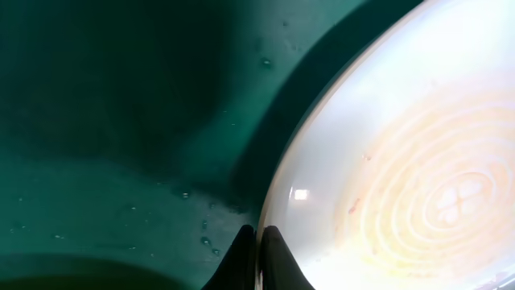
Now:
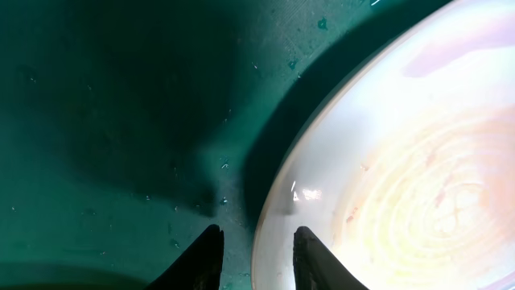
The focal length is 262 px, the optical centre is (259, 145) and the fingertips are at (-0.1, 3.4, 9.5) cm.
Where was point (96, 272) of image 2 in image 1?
[125, 267]
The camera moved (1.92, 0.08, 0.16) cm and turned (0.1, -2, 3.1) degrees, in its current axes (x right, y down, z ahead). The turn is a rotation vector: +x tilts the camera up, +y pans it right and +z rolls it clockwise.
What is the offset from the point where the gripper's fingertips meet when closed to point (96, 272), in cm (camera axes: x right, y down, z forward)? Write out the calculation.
Match in image 1: (125, 267)
Lens distortion: small
With the camera's turn undone = (125, 267) rotated by (-0.1, 2, -3.1) degrees = (143, 272)
Disparity in x = 143 - 96 = 47 px
Pixels from centre = 143 - 259 = -116 px
Depth = (focal length * move right - pixels from centre * move ahead) / disparity = (262 * 1.92 - (-116) * 0.16) / 47 = (503.04 - (-18.56)) / 47 = 521.6 / 47 = 11.1 cm
Right of the camera = (x - centre x) * depth / focal length = (96 - 259) * 11.1 / 262 = -6.9 cm
Down from the camera = (y - centre y) * depth / focal length = (272 - 145) * 11.1 / 262 = 5.4 cm
From the fingertips = (right, down, depth) - fingertips = (-6.9, 5.4, 11.1) - (-0.1, 3.4, 9.5) = (-6.8, 2.0, 1.6) cm
If I closed now, would that point be between the fingertips? no
